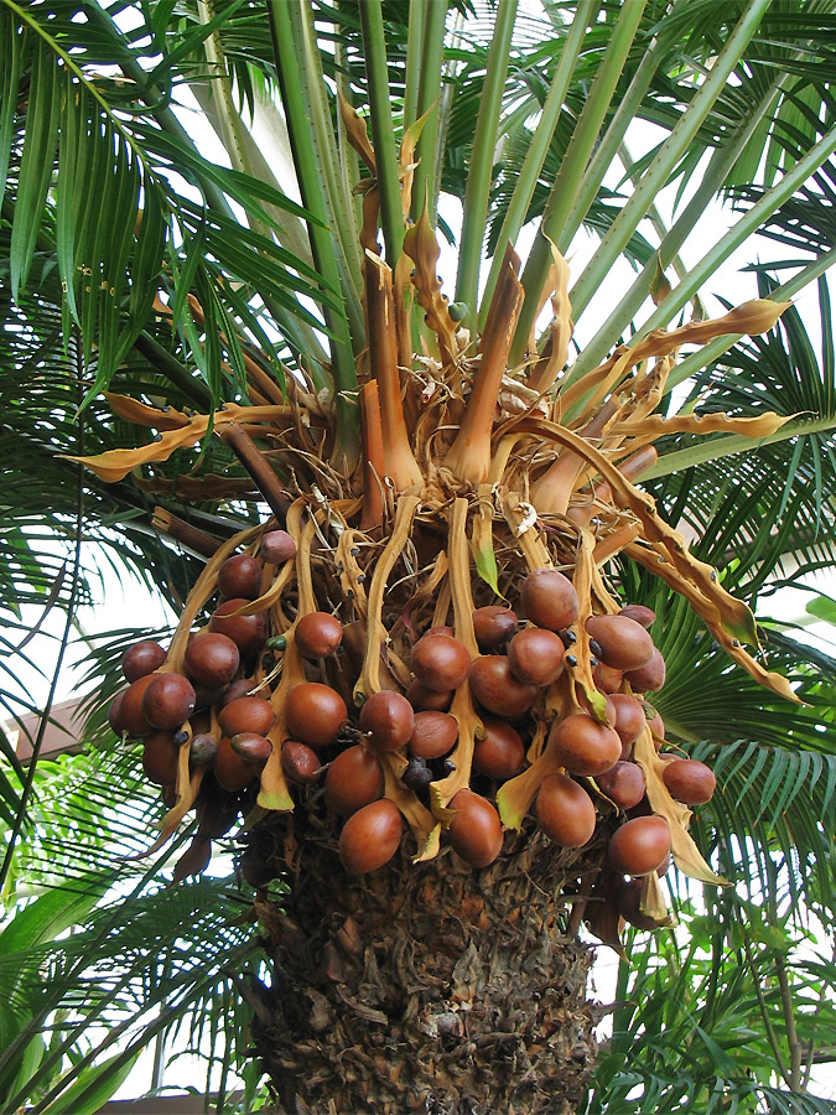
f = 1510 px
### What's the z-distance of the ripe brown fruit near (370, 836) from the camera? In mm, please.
882 mm

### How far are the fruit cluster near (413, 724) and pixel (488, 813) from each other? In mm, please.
70 mm

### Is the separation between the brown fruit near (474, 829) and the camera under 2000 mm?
yes

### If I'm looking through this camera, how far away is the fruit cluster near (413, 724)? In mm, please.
907 mm

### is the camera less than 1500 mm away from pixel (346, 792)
yes

